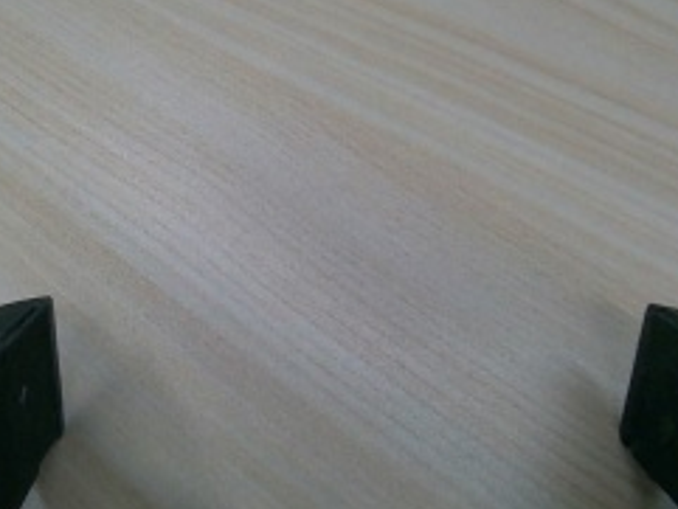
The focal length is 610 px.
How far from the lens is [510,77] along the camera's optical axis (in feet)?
0.456

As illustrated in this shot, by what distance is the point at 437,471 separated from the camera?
9.5 centimetres

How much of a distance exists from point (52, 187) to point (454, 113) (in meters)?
0.083

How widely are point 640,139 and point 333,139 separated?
0.063m

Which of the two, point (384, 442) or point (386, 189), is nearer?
point (384, 442)

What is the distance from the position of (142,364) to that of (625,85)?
0.383 ft

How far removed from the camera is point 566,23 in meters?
0.149

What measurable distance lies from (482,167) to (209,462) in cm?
7.7

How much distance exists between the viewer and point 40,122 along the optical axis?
4.83 inches

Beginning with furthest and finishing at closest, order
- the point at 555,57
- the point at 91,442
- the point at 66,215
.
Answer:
the point at 555,57, the point at 66,215, the point at 91,442

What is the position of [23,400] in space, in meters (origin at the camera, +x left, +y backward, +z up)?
(0.038, -0.070, -0.018)

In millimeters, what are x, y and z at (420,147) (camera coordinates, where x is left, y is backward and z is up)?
(-16, -127, 22)

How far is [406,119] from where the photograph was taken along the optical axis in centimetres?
13.1

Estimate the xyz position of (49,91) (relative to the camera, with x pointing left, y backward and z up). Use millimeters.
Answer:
(62, -127, 35)

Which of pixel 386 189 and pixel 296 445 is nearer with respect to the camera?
pixel 296 445

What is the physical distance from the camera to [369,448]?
0.314 feet

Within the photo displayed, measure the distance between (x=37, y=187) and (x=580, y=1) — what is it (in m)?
0.131

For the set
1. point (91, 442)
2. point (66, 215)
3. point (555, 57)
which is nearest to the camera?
point (91, 442)

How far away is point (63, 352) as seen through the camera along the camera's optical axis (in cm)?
9.9

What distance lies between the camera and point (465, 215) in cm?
12.0

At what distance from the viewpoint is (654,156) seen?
0.131 metres
